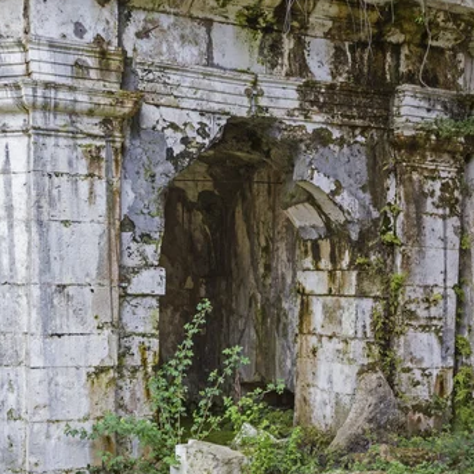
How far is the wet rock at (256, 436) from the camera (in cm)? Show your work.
Endpoints: (232, 443), (285, 438)
Physical size ≈ 40.0 cm
Size in pixels = sqrt((285 - 232)^2 + (443 - 438)^2) = 53 px
Focal length ≈ 730 px
Distance = focal length * physical size / size in pixels = 730 * 40.0 / 53 = 550.9 cm
